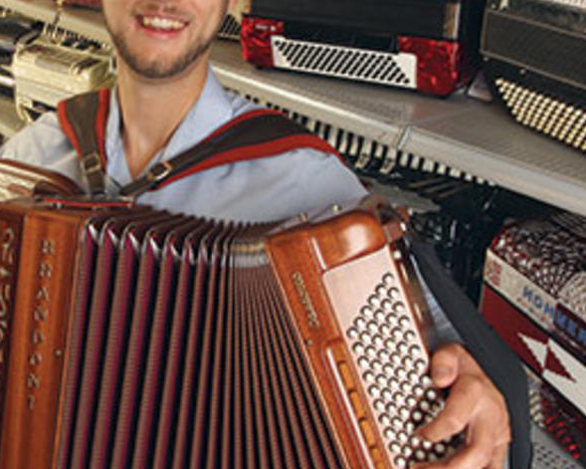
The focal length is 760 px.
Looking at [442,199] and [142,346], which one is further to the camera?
[442,199]

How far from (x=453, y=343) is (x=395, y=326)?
0.12 metres

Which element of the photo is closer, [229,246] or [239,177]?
[229,246]

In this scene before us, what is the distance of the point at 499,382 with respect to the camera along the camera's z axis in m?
1.07

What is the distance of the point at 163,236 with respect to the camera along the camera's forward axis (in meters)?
1.13

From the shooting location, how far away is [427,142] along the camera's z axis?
1370 mm

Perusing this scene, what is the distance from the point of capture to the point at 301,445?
3.44ft

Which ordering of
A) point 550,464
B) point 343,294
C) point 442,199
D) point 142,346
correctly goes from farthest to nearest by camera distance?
point 442,199
point 550,464
point 142,346
point 343,294

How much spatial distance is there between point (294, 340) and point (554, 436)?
704 millimetres

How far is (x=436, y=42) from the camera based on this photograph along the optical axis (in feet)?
4.90

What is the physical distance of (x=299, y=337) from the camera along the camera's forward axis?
0.98m

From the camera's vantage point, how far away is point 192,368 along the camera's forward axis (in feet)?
3.70

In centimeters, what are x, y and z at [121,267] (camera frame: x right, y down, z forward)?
(-25, 5, 112)

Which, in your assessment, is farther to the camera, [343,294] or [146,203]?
[146,203]

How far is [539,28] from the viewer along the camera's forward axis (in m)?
1.25

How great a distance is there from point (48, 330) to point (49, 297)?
5 centimetres

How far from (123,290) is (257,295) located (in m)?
0.22

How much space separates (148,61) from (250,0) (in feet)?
1.38

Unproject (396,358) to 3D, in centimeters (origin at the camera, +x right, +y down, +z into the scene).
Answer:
(13, 16, 97)

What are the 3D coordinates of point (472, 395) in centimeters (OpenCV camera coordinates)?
(23, 21, 97)

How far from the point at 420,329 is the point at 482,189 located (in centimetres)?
89

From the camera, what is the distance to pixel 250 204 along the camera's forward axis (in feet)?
4.89

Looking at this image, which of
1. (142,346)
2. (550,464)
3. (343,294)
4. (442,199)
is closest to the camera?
(343,294)
